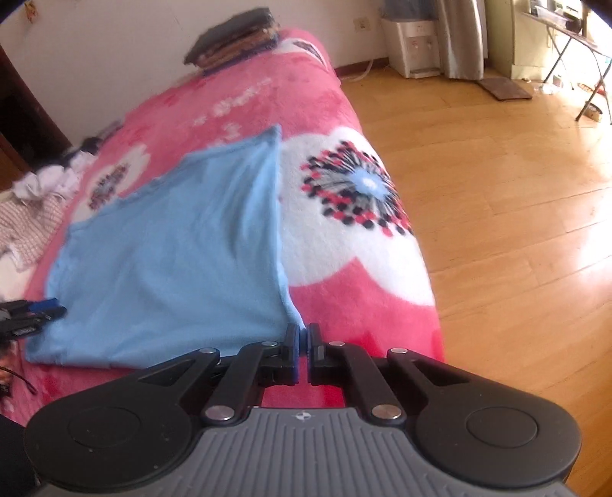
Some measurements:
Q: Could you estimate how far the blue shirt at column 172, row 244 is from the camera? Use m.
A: 0.287
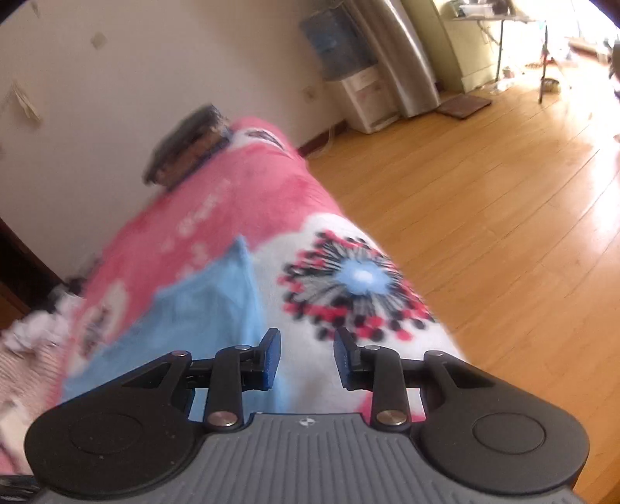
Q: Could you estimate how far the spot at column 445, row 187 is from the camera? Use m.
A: 0.948
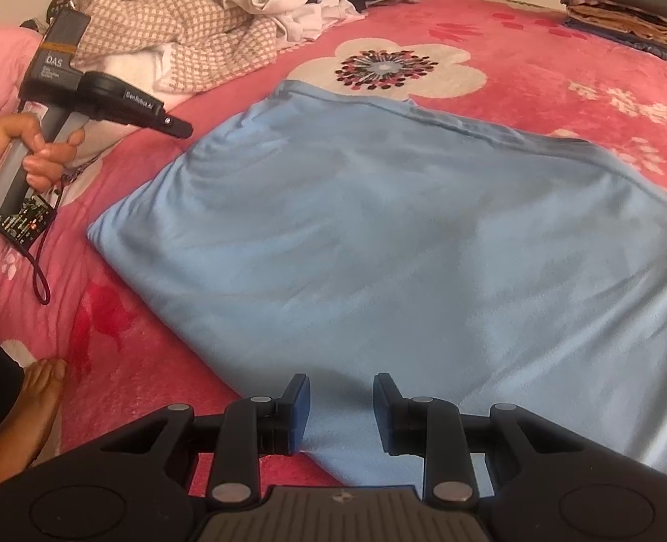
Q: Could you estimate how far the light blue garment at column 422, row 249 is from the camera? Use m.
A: 0.220
